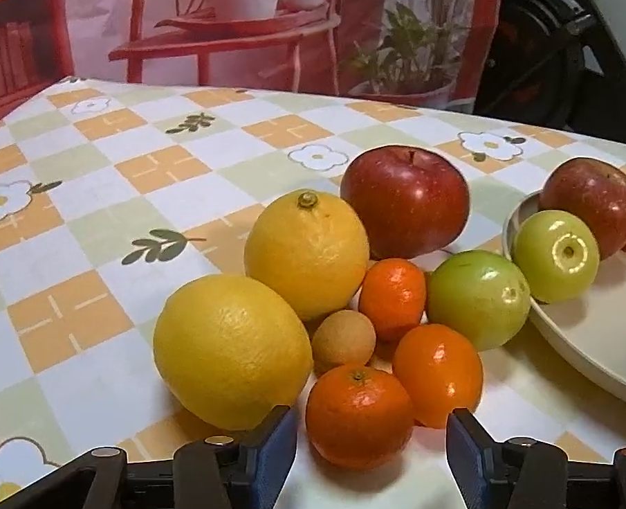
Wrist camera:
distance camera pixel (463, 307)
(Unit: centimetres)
20.7 centimetres
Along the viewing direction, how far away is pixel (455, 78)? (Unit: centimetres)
123.8 centimetres
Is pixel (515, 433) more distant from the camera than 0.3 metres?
No
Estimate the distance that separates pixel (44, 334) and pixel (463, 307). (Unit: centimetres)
19.6 centimetres
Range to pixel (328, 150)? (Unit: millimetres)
390 millimetres
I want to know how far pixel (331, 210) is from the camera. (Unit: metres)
0.212 metres
